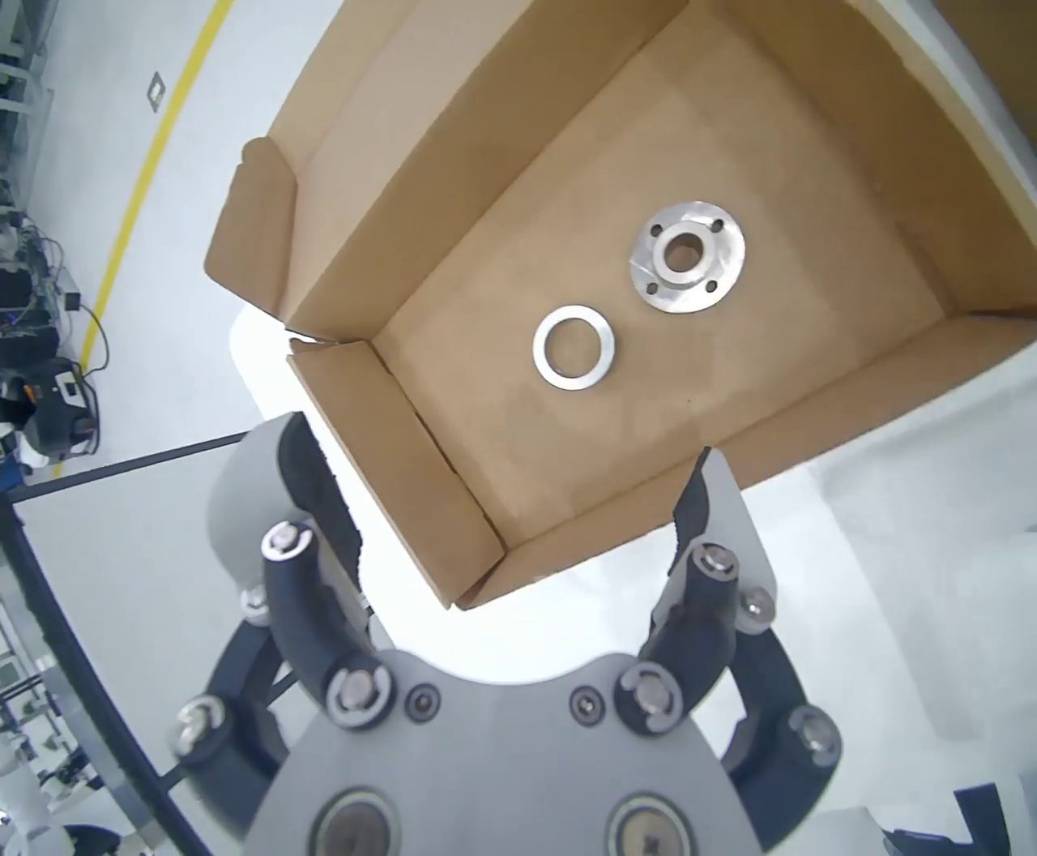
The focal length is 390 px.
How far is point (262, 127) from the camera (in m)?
1.256
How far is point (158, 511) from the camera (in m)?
0.504
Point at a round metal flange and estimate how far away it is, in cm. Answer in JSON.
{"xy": [710, 239], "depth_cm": 18.3}
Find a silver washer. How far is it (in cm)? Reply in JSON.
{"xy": [567, 313], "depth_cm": 22.9}
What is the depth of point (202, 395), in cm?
177.7
